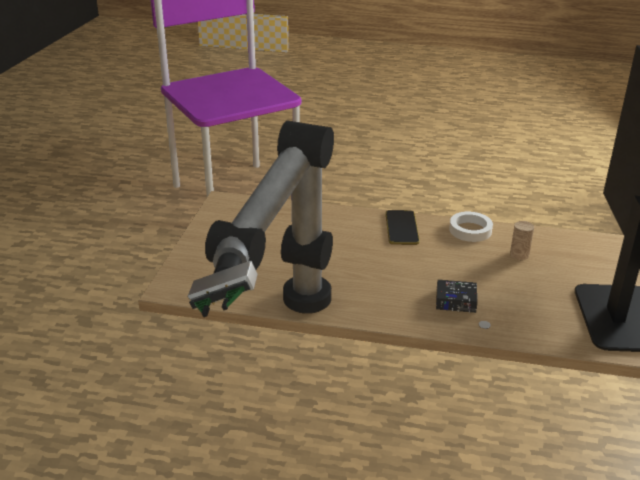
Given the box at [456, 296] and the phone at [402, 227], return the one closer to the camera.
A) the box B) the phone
A) the box
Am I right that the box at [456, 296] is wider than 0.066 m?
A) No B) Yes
B) Yes
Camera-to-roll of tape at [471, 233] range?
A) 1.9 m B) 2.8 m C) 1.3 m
A) 1.9 m
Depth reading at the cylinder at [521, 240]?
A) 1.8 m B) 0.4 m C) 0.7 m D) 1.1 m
A) 1.8 m
